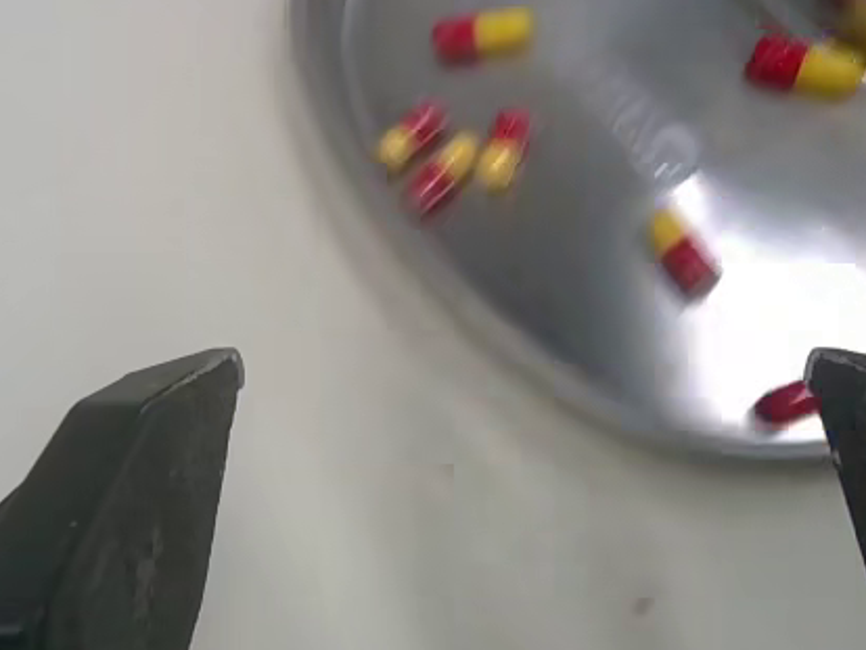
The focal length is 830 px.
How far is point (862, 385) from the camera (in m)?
0.09
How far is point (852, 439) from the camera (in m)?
0.09
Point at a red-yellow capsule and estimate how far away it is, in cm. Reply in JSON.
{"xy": [488, 34], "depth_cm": 19.2}
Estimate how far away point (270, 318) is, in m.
0.18
